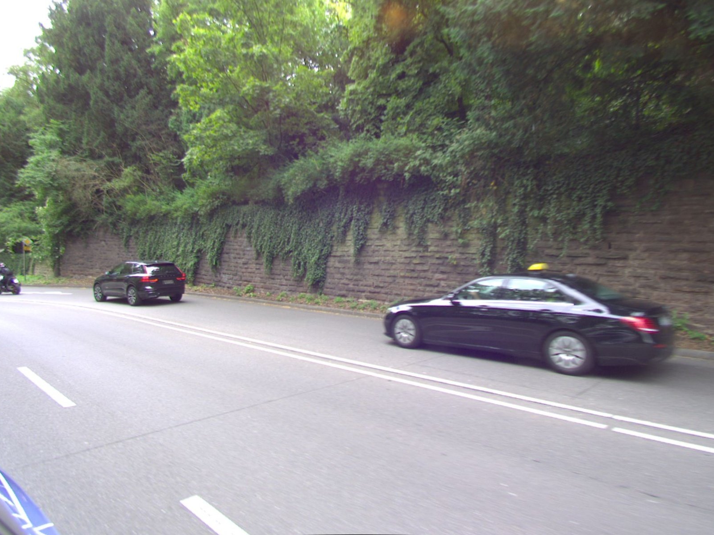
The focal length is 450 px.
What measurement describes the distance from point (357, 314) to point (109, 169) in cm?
2061

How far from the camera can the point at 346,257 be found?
14.8 metres

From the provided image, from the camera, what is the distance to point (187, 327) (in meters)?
11.7

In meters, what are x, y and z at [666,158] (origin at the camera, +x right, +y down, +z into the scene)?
(5.97, -2.05, 8.53)

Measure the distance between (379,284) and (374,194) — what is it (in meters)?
2.78

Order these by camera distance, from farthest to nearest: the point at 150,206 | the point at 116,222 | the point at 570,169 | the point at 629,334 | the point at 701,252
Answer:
the point at 116,222, the point at 150,206, the point at 570,169, the point at 701,252, the point at 629,334

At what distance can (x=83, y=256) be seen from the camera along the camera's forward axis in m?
28.0

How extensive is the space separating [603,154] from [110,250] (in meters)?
26.6

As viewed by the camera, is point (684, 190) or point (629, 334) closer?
point (629, 334)

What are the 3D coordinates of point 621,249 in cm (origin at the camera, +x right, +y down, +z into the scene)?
(543, -36, 908)

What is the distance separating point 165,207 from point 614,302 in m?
22.2

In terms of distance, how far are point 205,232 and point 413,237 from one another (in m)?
12.4

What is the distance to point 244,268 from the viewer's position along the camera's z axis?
19.4 meters

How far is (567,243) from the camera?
389 inches

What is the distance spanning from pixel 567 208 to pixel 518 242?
1.28 m

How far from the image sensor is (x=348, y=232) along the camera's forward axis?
14743mm

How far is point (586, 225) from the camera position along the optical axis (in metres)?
9.51

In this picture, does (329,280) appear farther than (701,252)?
Yes

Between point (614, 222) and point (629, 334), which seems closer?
point (629, 334)

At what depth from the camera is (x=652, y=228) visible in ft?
28.7

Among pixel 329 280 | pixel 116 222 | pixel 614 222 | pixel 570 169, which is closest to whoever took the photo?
pixel 614 222

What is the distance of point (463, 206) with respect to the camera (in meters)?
11.6

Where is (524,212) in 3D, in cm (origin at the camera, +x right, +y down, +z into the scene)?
(398, -126, 1052)
